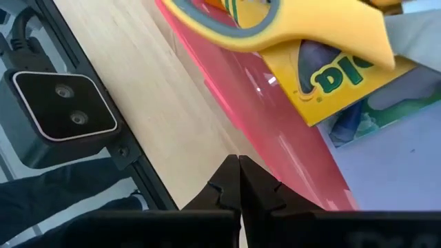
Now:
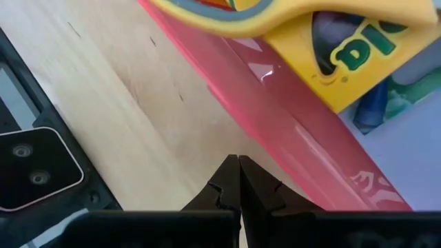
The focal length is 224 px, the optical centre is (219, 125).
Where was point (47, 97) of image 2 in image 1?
[85, 54]
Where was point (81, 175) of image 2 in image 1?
[115, 124]
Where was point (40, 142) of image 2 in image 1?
[79, 88]
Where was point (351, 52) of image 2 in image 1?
moved
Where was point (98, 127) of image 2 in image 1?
[133, 80]
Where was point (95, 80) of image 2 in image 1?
[133, 34]
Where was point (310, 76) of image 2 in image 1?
moved
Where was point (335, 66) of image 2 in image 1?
moved
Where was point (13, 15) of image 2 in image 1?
out of view
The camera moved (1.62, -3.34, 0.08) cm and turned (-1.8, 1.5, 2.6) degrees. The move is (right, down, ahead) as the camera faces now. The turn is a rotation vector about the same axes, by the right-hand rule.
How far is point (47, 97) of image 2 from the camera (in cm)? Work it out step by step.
In image 1: (85, 54)
Lens distortion: small
Corrected for the turn = (85, 54) rotated by (1.8, -1.5, -2.6) degrees = (72, 51)
Parallax in y = 51 - 97 = -46 px
Pixels from centre = 51 - 125 = -74 px
Depth = (focal length * move down - pixels from centre * move ahead) / parallax = (224 * (-3.34) - (-74) * 0.08) / (-46) = (-748.16 - (-5.92)) / (-46) = -742.24 / (-46) = 16.1 cm
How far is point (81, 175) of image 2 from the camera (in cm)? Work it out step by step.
In image 1: (115, 124)
Lens distortion: small
Corrected for the turn = (115, 124) rotated by (1.8, -1.5, -2.6) degrees = (108, 122)
Parallax in y = 122 - 175 = -53 px
Pixels from centre = 122 - 125 = -3 px
Depth = (focal length * move down - pixels from centre * move ahead) / parallax = (224 * (-3.34) - (-3) * 0.08) / (-53) = (-748.16 - (-0.24)) / (-53) = -747.92 / (-53) = 14.1 cm
